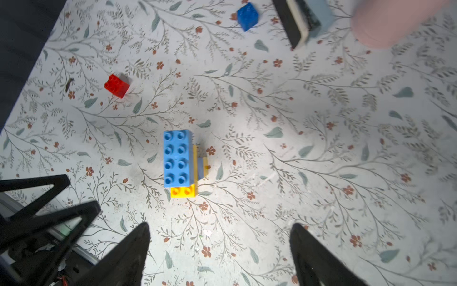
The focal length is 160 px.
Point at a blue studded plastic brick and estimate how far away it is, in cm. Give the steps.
Position in the image: (178, 148)
Edge pixels: (163, 158), (193, 158)
Size in the image = 193 − 163 = 30 px
Real size ≈ 3.5 cm
Depth = focal length × real size ÷ size in the image = 160 × 3.5 ÷ 30 = 18.7 cm
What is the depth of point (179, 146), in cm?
19.3
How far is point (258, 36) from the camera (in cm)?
31.9
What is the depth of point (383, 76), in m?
0.285
